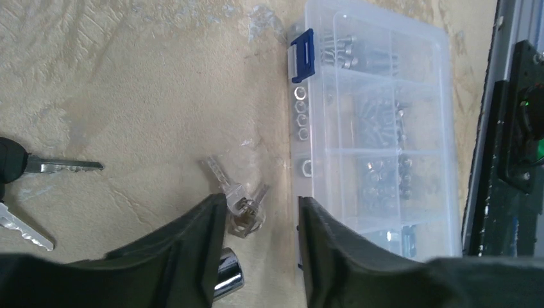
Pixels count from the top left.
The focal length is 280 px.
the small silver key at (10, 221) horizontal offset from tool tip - 12 centimetres to the left
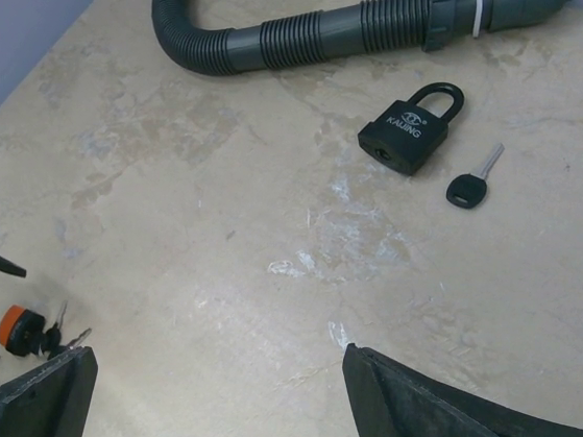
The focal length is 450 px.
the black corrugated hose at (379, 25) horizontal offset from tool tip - 14 centimetres to the right
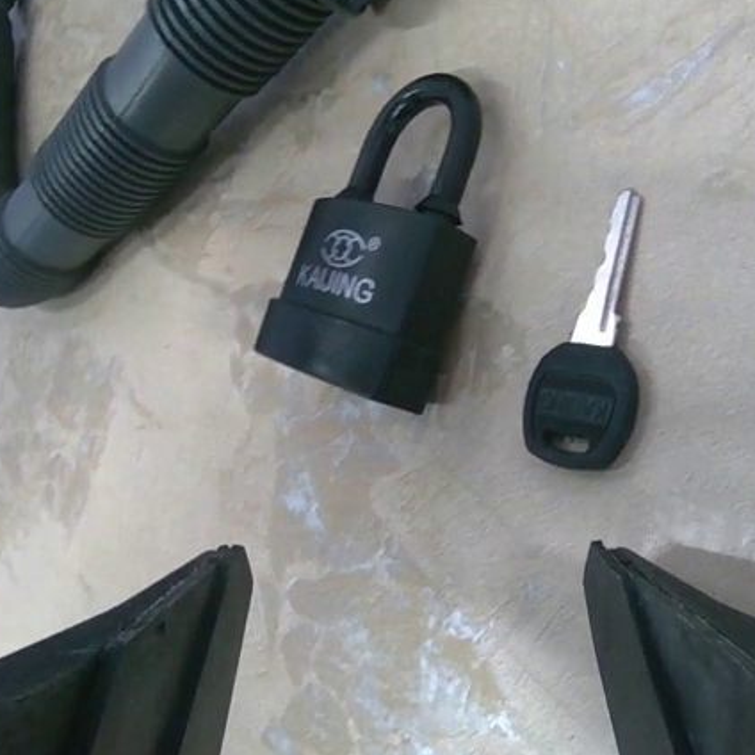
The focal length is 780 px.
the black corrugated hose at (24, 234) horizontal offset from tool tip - 17 centimetres to the left
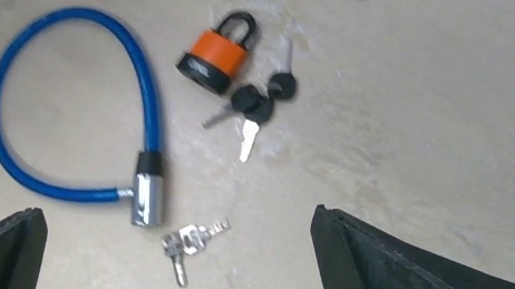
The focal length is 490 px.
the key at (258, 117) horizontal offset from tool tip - 6 centimetres to the right
